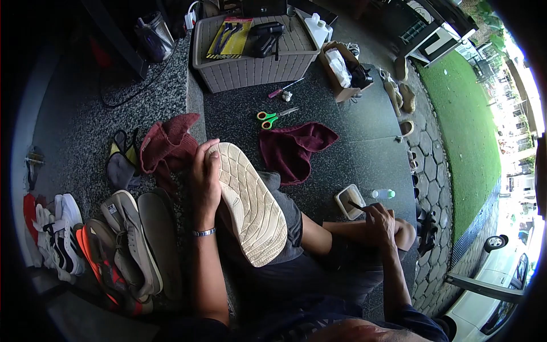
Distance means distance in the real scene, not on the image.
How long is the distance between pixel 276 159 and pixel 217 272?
0.367 m

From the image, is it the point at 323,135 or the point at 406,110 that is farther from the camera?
the point at 406,110

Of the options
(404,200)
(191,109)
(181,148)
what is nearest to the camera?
(181,148)

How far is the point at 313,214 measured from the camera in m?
0.572

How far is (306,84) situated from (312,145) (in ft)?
0.856

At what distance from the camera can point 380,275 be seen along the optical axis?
0.432 metres

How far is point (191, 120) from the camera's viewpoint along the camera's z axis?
0.368 meters

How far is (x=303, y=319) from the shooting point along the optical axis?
0.272 metres

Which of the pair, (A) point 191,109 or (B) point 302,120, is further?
(B) point 302,120

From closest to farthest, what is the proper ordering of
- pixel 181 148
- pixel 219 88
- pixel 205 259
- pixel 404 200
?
1. pixel 205 259
2. pixel 181 148
3. pixel 219 88
4. pixel 404 200

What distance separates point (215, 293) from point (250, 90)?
2.060 feet

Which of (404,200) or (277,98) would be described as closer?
(277,98)

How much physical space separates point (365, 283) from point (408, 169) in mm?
736

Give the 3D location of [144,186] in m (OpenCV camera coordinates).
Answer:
(-0.338, 0.027, 0.341)

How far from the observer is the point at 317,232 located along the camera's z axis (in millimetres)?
456

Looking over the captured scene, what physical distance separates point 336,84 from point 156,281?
87.3cm

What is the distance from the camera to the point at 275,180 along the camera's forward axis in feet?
1.412

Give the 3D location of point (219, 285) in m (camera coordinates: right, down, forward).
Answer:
(-0.130, 0.234, 0.307)

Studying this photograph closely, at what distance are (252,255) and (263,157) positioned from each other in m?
0.315

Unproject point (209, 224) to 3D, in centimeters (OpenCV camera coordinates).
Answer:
(-13.7, 9.4, 31.2)

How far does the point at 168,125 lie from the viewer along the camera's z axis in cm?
34.2

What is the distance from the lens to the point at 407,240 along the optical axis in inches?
17.68

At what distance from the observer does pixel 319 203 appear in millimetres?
577
